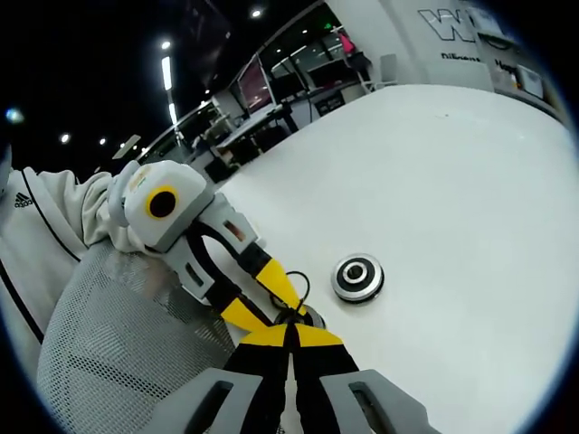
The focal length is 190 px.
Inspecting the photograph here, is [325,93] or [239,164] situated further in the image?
[239,164]

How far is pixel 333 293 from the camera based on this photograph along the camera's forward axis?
6.26 inches

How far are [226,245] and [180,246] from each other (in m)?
0.045

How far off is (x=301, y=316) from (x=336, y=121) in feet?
1.927

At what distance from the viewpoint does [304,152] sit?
43.3cm

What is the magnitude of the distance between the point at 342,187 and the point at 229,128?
13.763ft

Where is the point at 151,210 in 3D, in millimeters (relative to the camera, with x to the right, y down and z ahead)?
(-103, -14, 113)

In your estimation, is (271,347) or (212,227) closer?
(271,347)

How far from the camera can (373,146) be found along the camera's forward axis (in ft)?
1.024

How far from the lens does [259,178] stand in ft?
1.463

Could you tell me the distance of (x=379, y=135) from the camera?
0.335m

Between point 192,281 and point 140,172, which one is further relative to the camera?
point 192,281

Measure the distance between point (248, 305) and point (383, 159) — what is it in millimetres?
277

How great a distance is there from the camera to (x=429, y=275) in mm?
124

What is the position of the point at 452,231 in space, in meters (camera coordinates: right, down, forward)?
(0.152, 0.002, 0.134)

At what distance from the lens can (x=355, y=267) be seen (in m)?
0.145

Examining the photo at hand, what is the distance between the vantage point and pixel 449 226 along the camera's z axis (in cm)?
13.9

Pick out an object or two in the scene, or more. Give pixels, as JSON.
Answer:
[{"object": "thin black rubber ring", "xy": [308, 284]}]
